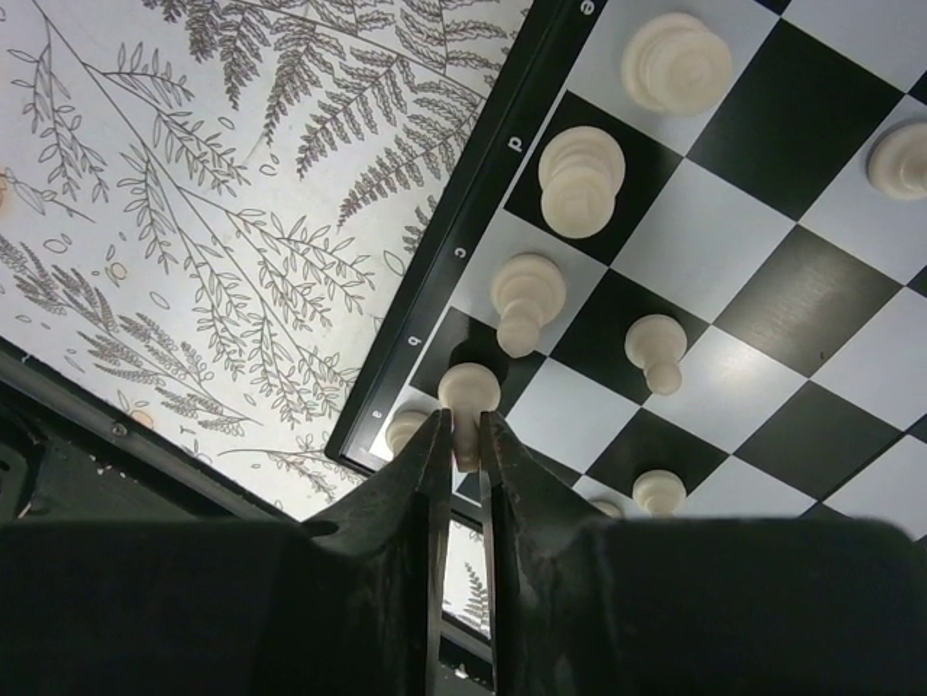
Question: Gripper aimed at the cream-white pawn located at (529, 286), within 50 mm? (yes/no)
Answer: yes

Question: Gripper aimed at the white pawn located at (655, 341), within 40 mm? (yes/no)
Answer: no

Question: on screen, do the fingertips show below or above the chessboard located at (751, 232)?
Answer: below

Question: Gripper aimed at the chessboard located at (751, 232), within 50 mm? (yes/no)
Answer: no

